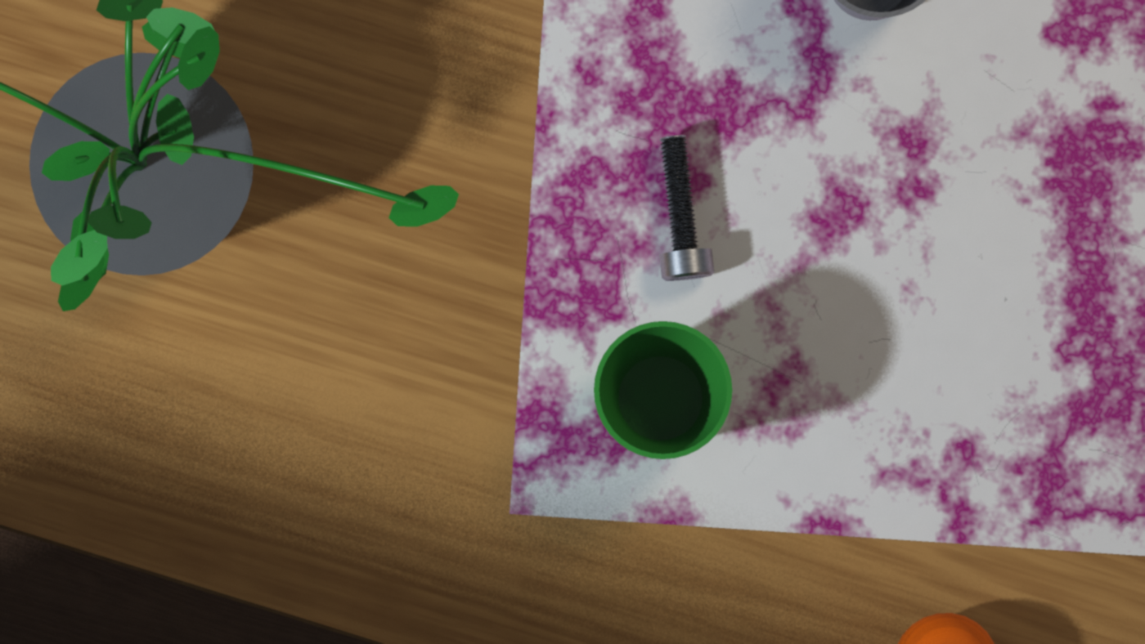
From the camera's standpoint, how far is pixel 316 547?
2.849 m

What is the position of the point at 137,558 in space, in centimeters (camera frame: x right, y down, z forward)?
(-24.9, 13.6, 284.8)

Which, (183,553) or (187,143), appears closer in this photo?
(187,143)

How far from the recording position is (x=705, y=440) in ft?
9.080

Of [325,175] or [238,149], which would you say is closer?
[325,175]

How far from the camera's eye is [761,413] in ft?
9.364

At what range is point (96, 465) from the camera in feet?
9.357

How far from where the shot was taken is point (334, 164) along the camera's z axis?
286.5cm

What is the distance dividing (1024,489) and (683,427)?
19.9 centimetres

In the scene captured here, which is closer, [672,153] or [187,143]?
[187,143]

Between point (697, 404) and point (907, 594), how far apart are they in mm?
162

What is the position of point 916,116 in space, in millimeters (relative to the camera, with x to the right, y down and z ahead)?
(199, -119, 2867)

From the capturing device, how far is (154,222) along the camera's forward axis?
2750 mm

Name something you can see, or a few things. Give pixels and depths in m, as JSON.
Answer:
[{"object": "cup", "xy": [662, 390], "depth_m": 2.851}]

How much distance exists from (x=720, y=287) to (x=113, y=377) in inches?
13.92

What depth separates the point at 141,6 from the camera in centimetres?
264.9

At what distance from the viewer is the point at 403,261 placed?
2.861 metres

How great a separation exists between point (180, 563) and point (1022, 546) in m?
0.484
